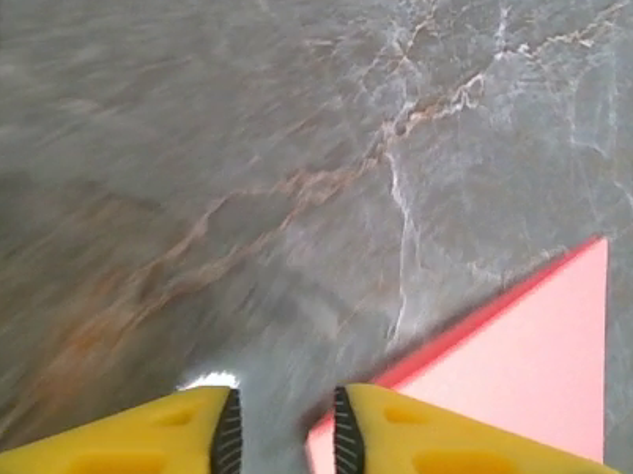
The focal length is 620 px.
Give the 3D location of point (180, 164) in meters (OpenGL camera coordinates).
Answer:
(-0.020, 0.011, -0.088)

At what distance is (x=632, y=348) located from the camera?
188 mm

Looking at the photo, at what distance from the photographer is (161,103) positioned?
0.08 meters

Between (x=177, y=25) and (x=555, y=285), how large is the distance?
4.39 inches

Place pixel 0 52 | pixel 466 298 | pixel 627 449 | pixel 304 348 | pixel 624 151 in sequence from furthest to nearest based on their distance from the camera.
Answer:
pixel 627 449
pixel 624 151
pixel 466 298
pixel 304 348
pixel 0 52

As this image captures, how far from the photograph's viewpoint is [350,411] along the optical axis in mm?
86

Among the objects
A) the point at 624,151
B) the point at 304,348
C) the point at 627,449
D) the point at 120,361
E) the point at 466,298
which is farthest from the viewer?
the point at 627,449

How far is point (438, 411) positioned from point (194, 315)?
1.52 inches

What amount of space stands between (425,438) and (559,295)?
0.306 ft

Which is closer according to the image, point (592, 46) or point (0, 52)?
point (0, 52)

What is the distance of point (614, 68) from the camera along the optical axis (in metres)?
0.15

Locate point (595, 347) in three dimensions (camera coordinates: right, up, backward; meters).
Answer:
(0.075, -0.029, -0.174)

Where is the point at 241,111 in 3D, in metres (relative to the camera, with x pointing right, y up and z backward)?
(-0.011, 0.019, -0.092)

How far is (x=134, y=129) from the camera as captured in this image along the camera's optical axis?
0.08m

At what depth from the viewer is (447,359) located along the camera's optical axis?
0.442 feet

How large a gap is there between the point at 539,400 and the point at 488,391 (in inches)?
0.91

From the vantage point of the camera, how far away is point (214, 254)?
0.10m

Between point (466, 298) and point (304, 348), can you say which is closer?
point (304, 348)

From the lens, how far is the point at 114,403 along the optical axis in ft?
0.30

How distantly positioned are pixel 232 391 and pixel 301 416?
29mm

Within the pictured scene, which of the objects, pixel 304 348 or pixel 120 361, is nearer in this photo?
pixel 120 361

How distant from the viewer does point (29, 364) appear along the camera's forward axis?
3.28 inches
